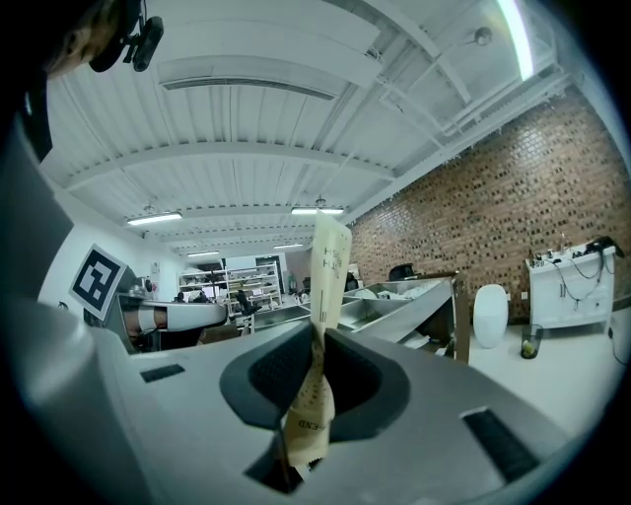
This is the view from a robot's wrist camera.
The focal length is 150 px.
Let me know the depth of the spot at pixel column 405, row 216.
2.36 meters

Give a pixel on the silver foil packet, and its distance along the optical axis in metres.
No silver foil packet in view

Tell me if the spot at pixel column 395, row 208 is farther away than the spot at pixel column 418, row 147.
Yes

